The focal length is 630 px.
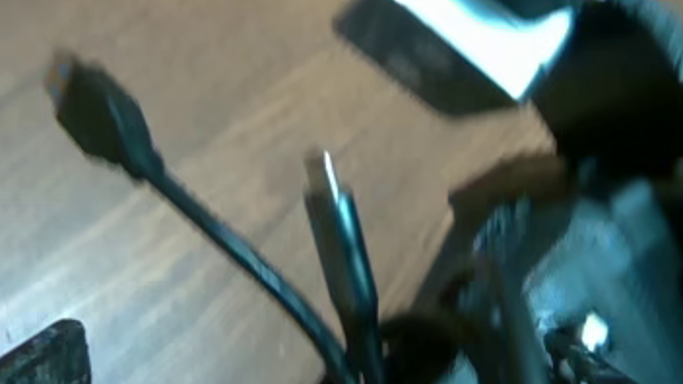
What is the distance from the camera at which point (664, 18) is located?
0.376ft

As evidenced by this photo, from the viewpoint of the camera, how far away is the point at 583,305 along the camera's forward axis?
114mm

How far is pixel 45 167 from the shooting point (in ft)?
1.339

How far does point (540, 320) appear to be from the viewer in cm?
11.2

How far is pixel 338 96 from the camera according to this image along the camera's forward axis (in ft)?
1.708

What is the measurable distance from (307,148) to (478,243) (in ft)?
1.166

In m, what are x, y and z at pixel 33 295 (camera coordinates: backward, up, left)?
(-0.374, -0.061, 0.183)

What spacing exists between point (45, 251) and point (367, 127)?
0.847 ft

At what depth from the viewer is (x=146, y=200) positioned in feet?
1.387

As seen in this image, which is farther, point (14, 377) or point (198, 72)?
point (198, 72)

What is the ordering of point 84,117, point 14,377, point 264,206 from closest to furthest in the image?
point 14,377 → point 84,117 → point 264,206

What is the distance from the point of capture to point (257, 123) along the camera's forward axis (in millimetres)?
481

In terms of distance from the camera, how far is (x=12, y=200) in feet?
1.286

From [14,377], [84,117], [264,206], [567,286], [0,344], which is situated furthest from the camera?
[264,206]

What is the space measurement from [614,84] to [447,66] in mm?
34

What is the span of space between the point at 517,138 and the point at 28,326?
416 millimetres

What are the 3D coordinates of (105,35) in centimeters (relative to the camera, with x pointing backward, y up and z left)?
(-46.6, 11.9, 18.0)

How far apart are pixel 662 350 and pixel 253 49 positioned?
1.439 ft

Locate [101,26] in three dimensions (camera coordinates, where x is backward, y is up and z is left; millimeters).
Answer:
(-468, 128, 185)

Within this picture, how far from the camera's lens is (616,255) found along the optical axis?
11.5 centimetres

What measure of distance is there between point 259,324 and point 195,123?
0.506 ft

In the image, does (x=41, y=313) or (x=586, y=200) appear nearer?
(x=586, y=200)

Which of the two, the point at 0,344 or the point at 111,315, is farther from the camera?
the point at 111,315
